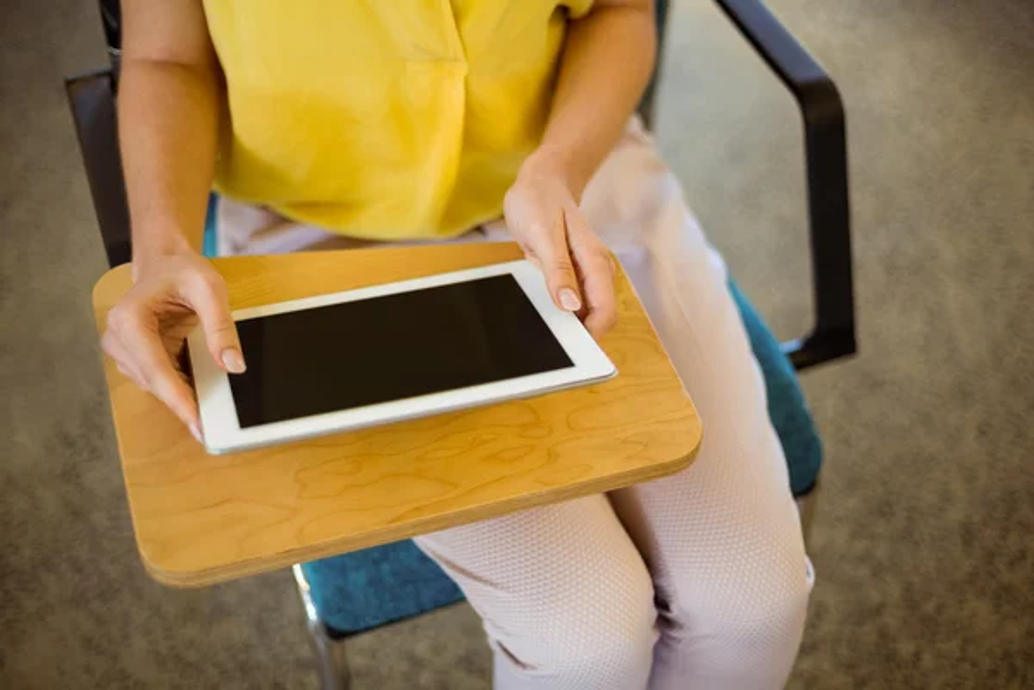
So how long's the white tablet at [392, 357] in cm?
24.4 centimeters
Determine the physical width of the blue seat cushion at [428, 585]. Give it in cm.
39.9 centimeters
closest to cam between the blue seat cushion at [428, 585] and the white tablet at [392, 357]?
The white tablet
